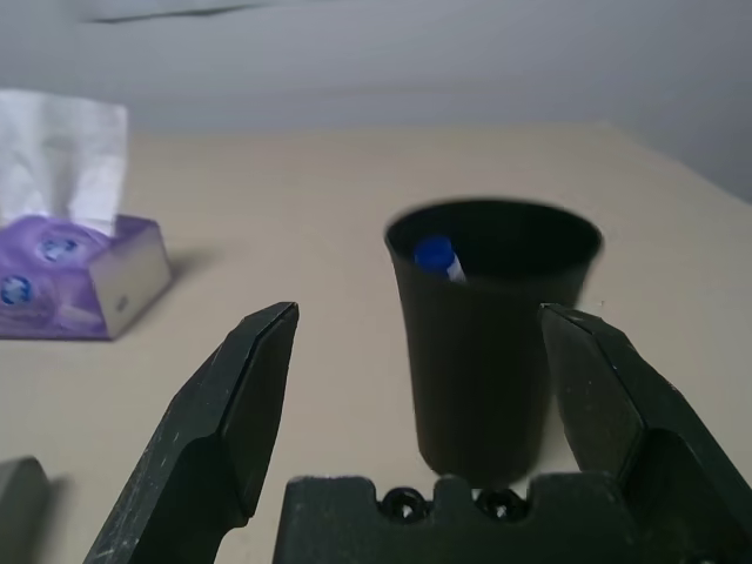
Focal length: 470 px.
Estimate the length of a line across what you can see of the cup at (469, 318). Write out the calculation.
Real size ≈ 13.4 cm
Endpoints: (426, 463), (505, 200)
Size in pixels = sqrt((505 - 426)^2 + (463 - 200)^2) = 275 px
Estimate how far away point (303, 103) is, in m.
1.373
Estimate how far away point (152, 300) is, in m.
0.391
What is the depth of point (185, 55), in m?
1.337
